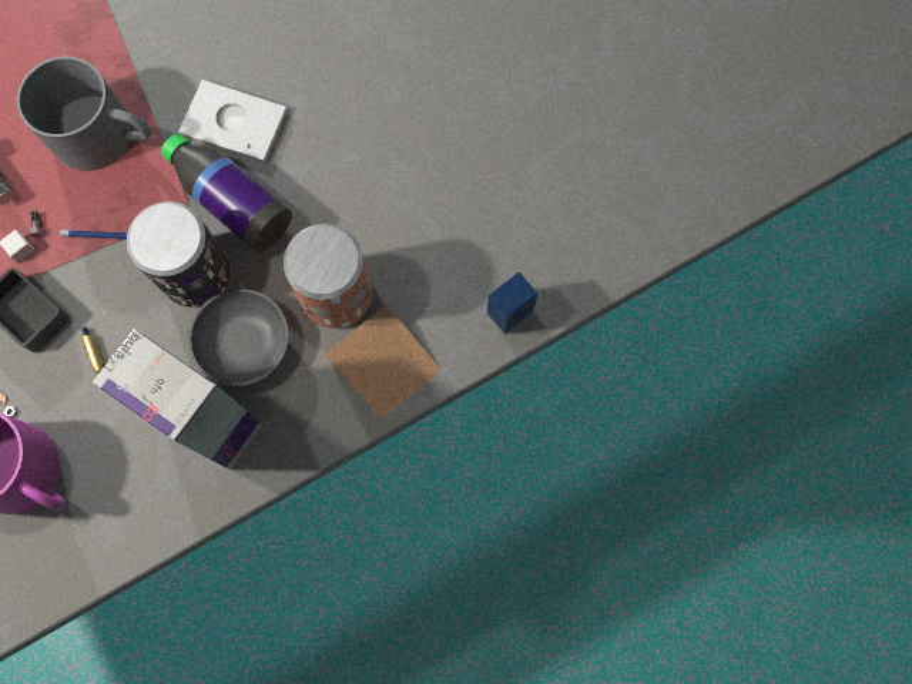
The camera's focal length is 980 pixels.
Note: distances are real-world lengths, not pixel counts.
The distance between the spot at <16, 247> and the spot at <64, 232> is 49 millimetres.
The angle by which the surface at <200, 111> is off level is 0 deg.
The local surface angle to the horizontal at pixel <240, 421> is 90 deg.
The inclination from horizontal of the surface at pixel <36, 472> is 90 deg.
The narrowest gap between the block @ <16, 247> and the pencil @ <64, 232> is 30 millimetres.
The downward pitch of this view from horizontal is 76 deg.
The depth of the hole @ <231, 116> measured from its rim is 7 millimetres.
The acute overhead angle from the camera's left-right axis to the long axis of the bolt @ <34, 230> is 80 deg.
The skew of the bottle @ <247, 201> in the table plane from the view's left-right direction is 41 deg.
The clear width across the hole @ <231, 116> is 33 millimetres.
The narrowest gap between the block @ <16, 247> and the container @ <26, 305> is 15 millimetres.
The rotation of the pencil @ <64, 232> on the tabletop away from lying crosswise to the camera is 3 deg.
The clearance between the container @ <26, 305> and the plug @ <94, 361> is 19 millimetres.
